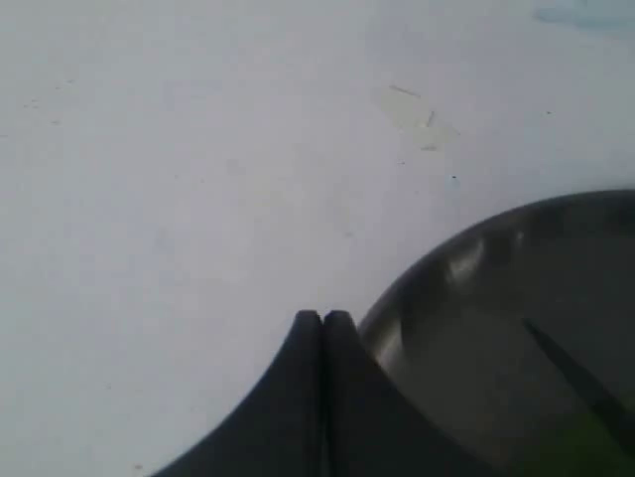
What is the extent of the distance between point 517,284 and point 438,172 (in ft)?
0.216

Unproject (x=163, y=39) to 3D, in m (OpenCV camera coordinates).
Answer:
(-0.096, -0.111, 0.310)

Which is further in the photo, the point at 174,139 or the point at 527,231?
the point at 174,139

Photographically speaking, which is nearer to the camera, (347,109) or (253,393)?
(253,393)

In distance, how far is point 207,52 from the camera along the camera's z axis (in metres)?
0.299

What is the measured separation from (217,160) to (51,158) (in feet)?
0.318

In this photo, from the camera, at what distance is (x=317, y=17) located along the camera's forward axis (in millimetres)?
301

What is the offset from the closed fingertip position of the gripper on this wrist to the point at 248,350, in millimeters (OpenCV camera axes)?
(-31, 26, 94)

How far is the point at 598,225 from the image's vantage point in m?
0.210

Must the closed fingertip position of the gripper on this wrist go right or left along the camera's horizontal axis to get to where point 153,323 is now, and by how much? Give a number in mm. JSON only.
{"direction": "left", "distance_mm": 76}

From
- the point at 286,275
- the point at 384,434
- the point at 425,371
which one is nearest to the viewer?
the point at 384,434

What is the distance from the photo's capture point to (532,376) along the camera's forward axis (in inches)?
7.55

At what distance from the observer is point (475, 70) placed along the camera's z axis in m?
0.266

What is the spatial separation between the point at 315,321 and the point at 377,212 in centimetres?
13.3

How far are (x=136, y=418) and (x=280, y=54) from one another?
20.7 cm

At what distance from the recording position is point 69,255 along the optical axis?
246 millimetres

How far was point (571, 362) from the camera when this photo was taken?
0.632 ft

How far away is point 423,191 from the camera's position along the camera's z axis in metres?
0.237

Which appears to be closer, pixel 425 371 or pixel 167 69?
pixel 425 371

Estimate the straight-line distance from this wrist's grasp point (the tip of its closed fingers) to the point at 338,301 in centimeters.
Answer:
9.9

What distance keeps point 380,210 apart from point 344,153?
3.8 cm

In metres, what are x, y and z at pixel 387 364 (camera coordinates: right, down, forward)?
(0.029, 0.059, 0.197)

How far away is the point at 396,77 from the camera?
271 millimetres

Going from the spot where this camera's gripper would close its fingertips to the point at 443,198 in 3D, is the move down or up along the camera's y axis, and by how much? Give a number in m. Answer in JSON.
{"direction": "up", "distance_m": 0.041}

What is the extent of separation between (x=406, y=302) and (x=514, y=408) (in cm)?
5.5

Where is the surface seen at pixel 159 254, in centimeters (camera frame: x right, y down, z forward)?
(-7.7, 1.9, 24.0)

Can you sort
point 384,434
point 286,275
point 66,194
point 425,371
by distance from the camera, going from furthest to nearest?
point 66,194 > point 286,275 > point 425,371 > point 384,434
